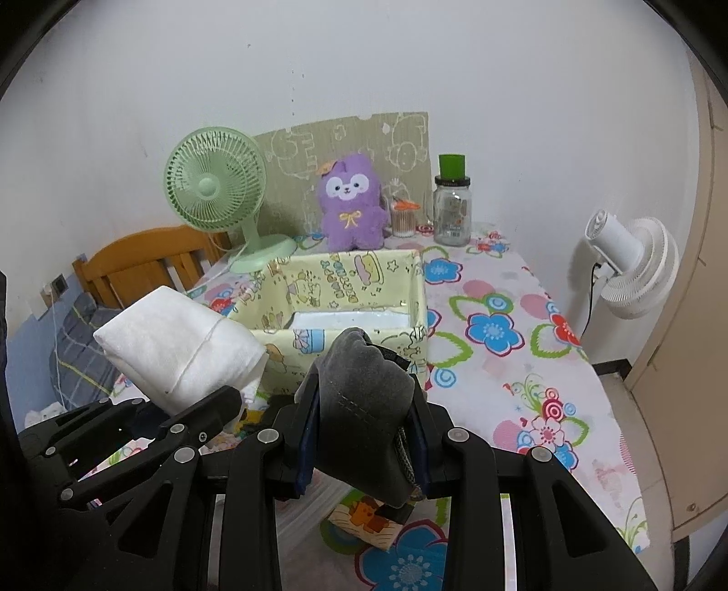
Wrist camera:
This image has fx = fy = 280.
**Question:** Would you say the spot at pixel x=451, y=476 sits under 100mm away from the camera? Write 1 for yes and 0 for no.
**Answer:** 1

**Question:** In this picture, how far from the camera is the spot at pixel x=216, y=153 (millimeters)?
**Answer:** 385

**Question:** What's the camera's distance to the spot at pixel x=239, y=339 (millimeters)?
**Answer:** 146

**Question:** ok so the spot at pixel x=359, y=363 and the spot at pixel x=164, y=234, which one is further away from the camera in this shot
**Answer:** spot at pixel x=164, y=234

